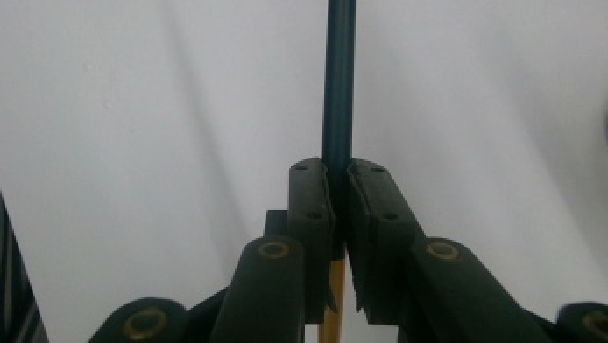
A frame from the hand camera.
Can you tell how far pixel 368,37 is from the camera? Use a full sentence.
Pixel 368,37 lies at roughly 19.2 cm from the camera.
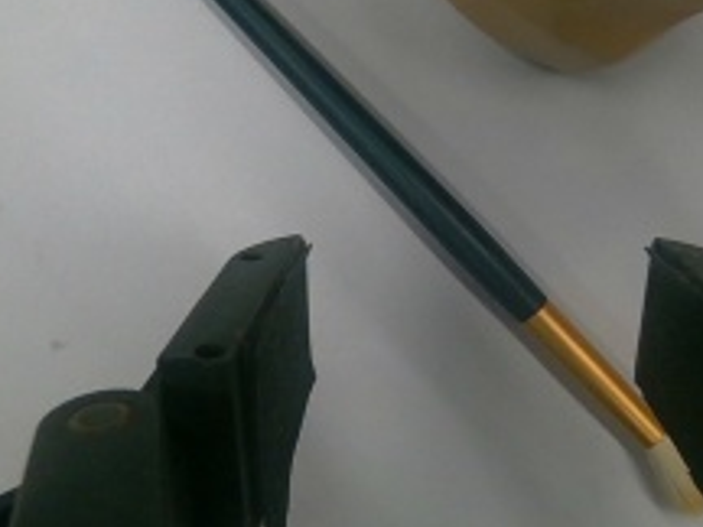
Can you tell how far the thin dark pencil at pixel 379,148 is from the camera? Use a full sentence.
The thin dark pencil at pixel 379,148 lies at roughly 13.3 cm from the camera.
